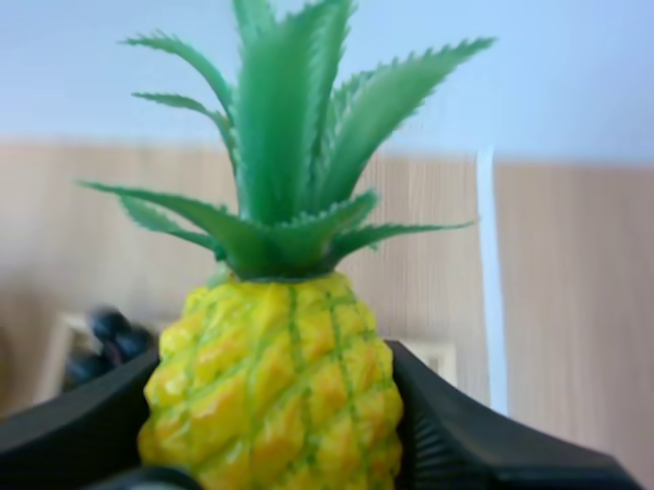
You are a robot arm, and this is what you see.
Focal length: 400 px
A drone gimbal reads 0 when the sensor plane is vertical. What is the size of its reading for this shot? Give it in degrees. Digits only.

73

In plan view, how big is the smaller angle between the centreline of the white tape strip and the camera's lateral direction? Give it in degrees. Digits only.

87

